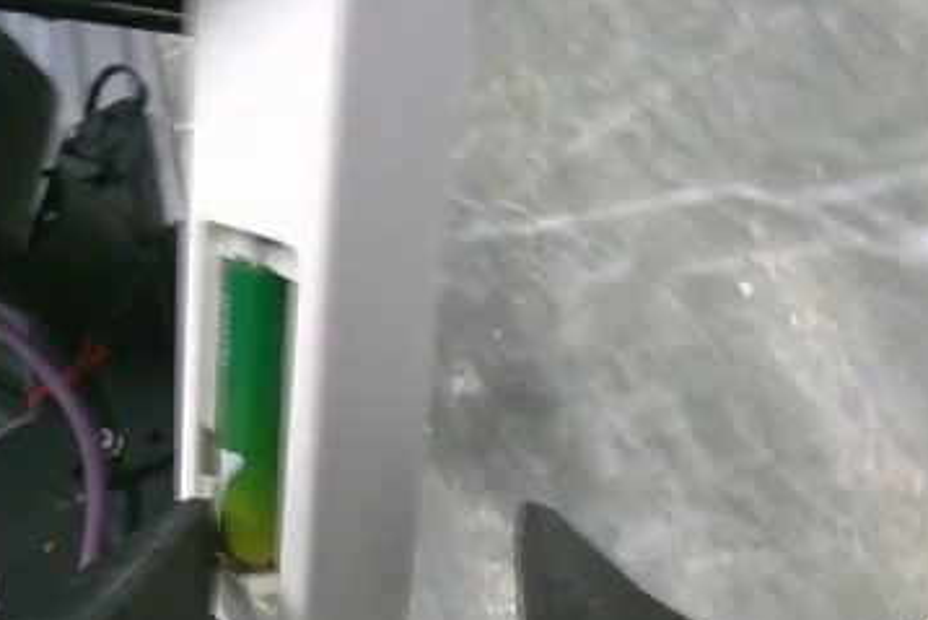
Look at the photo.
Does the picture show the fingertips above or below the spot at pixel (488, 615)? Above.
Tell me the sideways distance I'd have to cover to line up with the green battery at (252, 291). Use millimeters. 14 mm left.
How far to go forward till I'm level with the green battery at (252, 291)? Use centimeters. 1.5 cm.
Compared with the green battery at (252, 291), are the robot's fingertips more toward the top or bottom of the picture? Bottom.
